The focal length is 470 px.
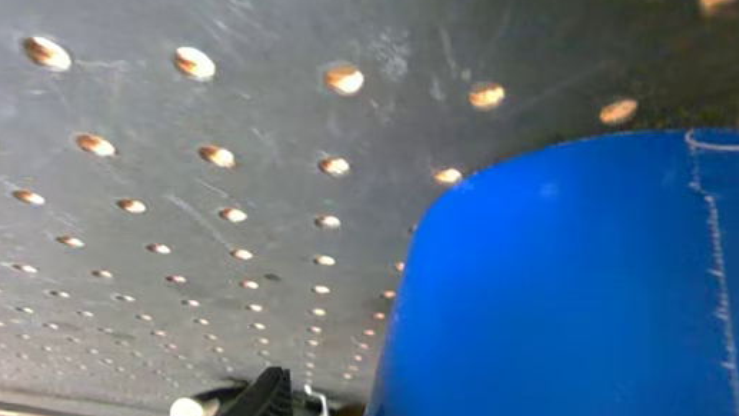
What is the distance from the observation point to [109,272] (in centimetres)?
13.5

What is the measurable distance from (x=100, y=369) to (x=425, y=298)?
0.258 metres

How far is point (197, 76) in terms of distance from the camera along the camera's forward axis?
6.9 cm

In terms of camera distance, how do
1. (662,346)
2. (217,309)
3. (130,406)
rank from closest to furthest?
1. (662,346)
2. (217,309)
3. (130,406)

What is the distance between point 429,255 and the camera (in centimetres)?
7.9

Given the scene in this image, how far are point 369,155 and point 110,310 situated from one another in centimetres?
13.5

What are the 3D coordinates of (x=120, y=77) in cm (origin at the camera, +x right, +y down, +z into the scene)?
(-3.7, -1.9, 7.0)

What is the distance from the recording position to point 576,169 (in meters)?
0.066

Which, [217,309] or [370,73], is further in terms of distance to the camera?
[217,309]

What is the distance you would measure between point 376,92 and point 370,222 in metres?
0.040

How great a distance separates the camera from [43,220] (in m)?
0.109

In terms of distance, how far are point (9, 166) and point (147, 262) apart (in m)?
0.046

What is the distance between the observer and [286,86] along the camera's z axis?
7.1cm

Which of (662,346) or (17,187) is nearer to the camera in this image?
(662,346)

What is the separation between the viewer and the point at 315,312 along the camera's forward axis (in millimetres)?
161

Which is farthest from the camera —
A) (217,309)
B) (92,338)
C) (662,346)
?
(92,338)

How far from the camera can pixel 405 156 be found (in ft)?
0.275

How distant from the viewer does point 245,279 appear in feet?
0.449

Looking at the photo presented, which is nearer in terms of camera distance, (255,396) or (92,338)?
(255,396)

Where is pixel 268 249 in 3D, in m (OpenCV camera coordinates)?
(-0.026, 0.011, 0.119)

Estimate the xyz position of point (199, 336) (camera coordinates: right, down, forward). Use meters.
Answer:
(-0.071, 0.054, 0.192)

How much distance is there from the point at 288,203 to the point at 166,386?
0.261m

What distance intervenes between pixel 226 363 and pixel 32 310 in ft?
0.311
